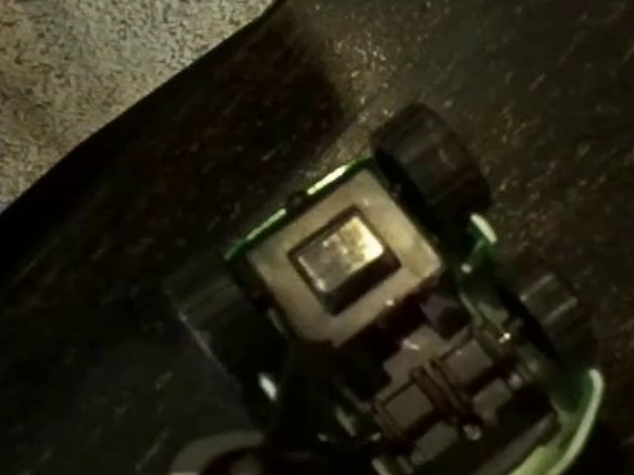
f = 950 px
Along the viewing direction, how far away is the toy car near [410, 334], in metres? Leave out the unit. 0.160
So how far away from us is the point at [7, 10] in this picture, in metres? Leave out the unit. 0.749
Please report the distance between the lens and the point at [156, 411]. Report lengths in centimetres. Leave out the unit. 22.8
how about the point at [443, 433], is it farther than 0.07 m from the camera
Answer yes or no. yes
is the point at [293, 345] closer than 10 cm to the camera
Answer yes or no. no
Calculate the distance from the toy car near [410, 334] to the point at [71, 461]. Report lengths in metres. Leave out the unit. 0.106
